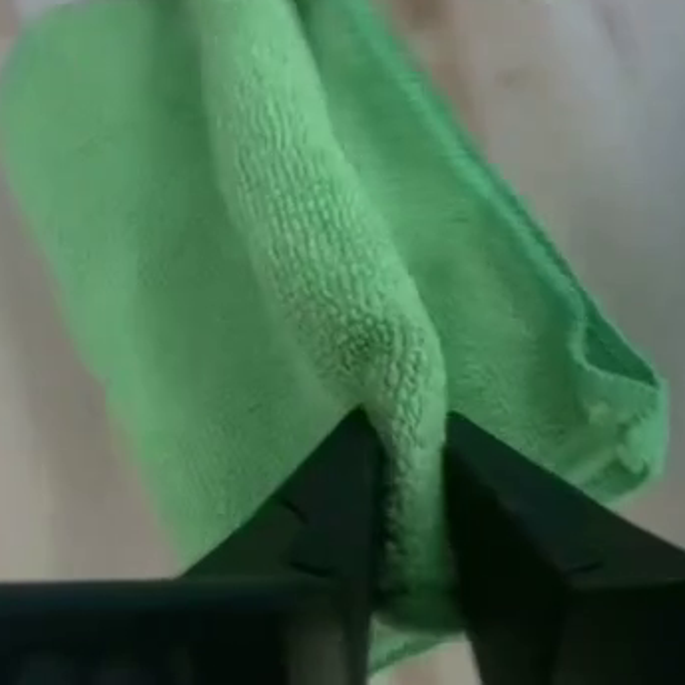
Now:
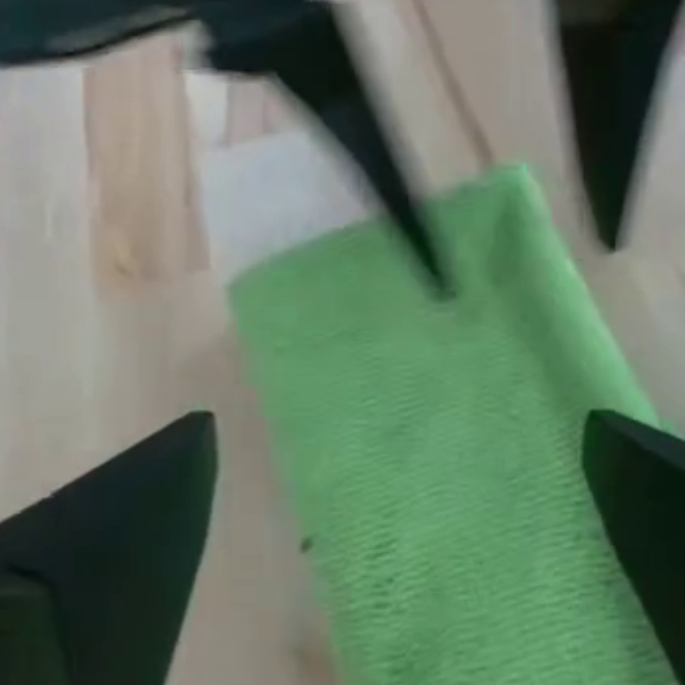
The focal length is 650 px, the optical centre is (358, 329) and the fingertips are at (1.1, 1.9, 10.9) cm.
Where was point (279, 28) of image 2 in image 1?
out of view
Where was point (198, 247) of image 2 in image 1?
[6, 6]
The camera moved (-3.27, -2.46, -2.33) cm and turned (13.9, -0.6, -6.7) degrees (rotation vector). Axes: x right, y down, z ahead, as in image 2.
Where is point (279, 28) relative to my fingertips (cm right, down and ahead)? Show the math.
In image 1: out of view, so can't triangulate
Estimated depth ≈ 11.9 cm
Right of the camera = (x - centre x) * depth / focal length = (279 - 358) * 11.9 / 650 = -1.4 cm
Down from the camera = (y - centre y) * depth / focal length = (28 - 329) * 11.9 / 650 = -5.5 cm
From the fingertips = (right, down, depth) - fingertips = (-1.4, -5.5, 11.9) - (1.1, 1.9, 10.9) = (-2.5, -7.4, 1.0) cm
If I closed now, would that point be between the fingertips? no
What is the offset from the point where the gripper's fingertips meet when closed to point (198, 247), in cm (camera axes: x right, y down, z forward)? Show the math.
In image 1: (6, 6)
Lens distortion: small
Without the rotation = (6, 6) rotated by (-13.9, 0.6, 6.7) degrees = (73, 152)
Parallax in x = 73 - 198 = -125 px
Pixels from centre = 73 - 358 = -285 px
Depth = (focal length * move right - pixels from centre * move ahead) / parallax = (650 * (-3.27) - (-285) * (-2.33)) / (-125) = (-2125.5 - 664.05) / (-125) = -2789.55 / (-125) = 22.3 cm
Right of the camera = (x - centre x) * depth / focal length = (198 - 358) * 22.3 / 650 = -5.5 cm
Down from the camera = (y - centre y) * depth / focal length = (247 - 329) * 22.3 / 650 = -2.8 cm
From the fingertips = (right, down, depth) - fingertips = (-5.5, -2.8, 22.3) - (1.1, 1.9, 10.9) = (-6.6, -4.7, 11.4) cm
If I closed now, would that point be between the fingertips? no
